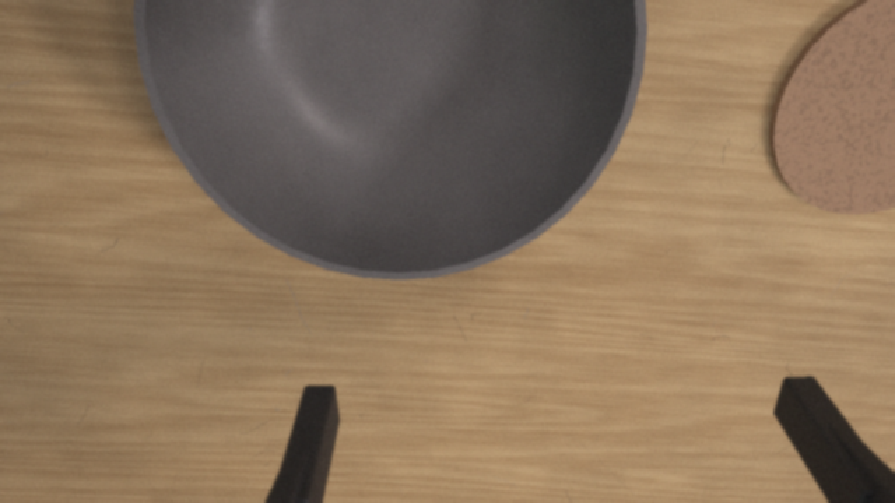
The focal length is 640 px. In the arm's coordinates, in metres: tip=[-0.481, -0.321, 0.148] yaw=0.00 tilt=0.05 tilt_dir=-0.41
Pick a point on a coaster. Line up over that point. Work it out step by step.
Coaster: pixel (841, 113)
Going straight down, the gripper lands at: (507, 219)
Offset right in the image ~ 0.131 m
Offset up in the image ~ 0.023 m
Image right, in the arm's axes = (cos(yaw), sin(yaw)) = (cos(0.00), sin(0.00)) = (1.000, 0.000)
Image up, in the arm's axes = (-sin(yaw), cos(yaw)) = (0.000, 1.000)
Move = offset right * image right + offset up * image up = 0.131 * (1.000, 0.000) + 0.023 * (0.000, 1.000) = (0.131, 0.023) m
Target = tip + move = (-0.481, -0.321) + (0.131, 0.023) = (-0.350, -0.298) m
Distance to move = sqrt(0.131**2 + 0.023**2) = 0.133 m
Lined up to begin with (within 0.02 m)? 0.133 >= 0.02, so no
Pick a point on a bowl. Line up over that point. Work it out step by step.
Bowl: pixel (393, 119)
Going straight down, the gripper lands at: (507, 219)
Offset right in the image ~ -0.038 m
Offset up in the image ~ 0.027 m
Image right, in the arm's axes = (cos(yaw), sin(yaw)) = (cos(0.00), sin(0.00)) = (1.000, 0.000)
Image up, in the arm's axes = (-sin(yaw), cos(yaw)) = (0.000, 1.000)
Move = offset right * image right + offset up * image up = -0.038 * (1.000, 0.000) + 0.027 * (0.000, 1.000) = (-0.038, 0.027) m
Target = tip + move = (-0.481, -0.321) + (-0.038, 0.027) = (-0.519, -0.294) m
Distance to move = sqrt((-0.038)**2 + 0.027**2) = 0.047 m
Lined up to begin with (within 0.02 m)? 0.047 >= 0.02, so no
